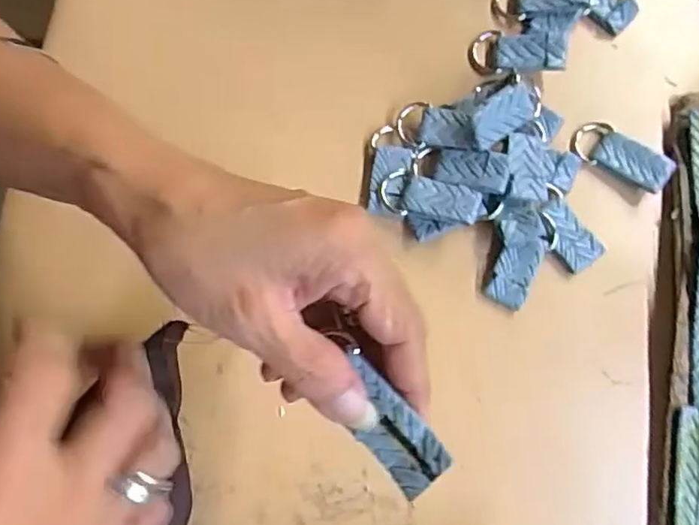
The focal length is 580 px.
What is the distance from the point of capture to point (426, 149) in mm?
305

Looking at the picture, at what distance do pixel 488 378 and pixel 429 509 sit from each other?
6.7 centimetres

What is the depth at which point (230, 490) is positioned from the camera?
0.879ft

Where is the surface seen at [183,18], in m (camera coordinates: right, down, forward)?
(-0.096, -0.142, 0.336)

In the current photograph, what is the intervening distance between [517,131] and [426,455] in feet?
0.588

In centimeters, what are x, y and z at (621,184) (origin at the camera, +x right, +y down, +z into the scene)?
(14.2, -4.1, 30.6)

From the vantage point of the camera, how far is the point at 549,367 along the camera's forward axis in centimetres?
28.7

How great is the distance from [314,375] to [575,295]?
0.173 metres

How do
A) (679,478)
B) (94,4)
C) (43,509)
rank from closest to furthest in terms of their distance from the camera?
(43,509), (679,478), (94,4)

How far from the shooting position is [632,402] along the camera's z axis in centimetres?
28.2

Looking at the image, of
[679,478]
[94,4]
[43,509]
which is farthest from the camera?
[94,4]

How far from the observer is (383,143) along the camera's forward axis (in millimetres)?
305

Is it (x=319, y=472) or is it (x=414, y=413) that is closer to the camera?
(x=414, y=413)

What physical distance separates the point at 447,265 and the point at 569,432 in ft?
0.323

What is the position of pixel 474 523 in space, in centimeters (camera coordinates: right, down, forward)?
(5.7, 11.9, 26.6)

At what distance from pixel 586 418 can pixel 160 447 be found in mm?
197

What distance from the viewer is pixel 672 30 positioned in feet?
1.106

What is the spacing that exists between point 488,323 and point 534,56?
0.145 m

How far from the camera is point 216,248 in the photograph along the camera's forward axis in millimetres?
169

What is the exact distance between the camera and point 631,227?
0.304 metres

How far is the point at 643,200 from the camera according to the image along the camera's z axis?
30.6cm

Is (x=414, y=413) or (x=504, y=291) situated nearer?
(x=414, y=413)

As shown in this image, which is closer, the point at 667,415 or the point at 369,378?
the point at 369,378
